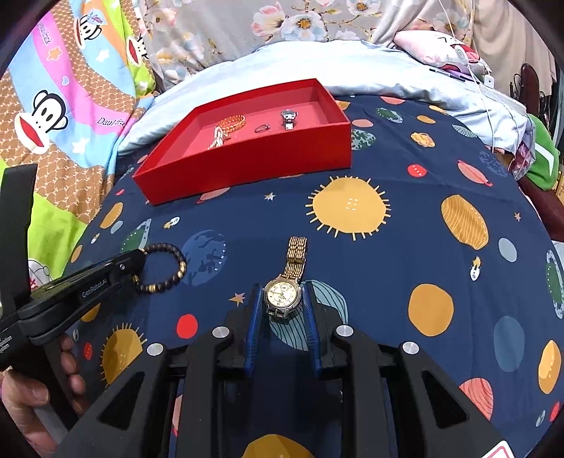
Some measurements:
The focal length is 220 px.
distance between the point at <399, 112> and the gold watch @ <284, 294> (millimetres) ... 342
depth at the gold watch @ <284, 294> (millimetres) ... 122
the point at <197, 279> depth value (millimetres) ... 162
sensor-to-point at <127, 113> distance (millimetres) ... 479
measured depth of the point at <464, 254> (millimetres) ... 123
front-most of the point at <262, 412>, the point at <158, 100> ... point at <262, 412>
true distance the point at <255, 190> to the point at <158, 100> (millimetres) ... 848
